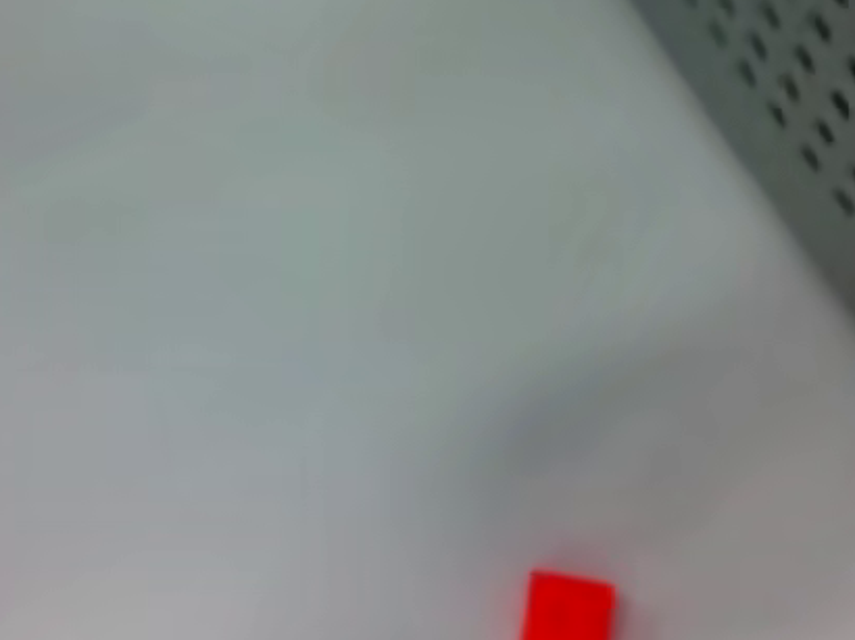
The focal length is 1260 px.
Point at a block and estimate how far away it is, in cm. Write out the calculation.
Pixel: (568, 616)
Edge pixels: (522, 616), (620, 628)
Size in pixels = sqrt((620 - 522)**2 + (628 - 616)**2) = 99 px
Real size ~ 1.9 cm
Distance from the camera = focal length * real size / size in pixels = 1260 * 1.9 / 99 = 24.2 cm
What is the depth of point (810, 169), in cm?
23.1
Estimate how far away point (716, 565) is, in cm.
24.9
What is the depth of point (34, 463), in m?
0.278
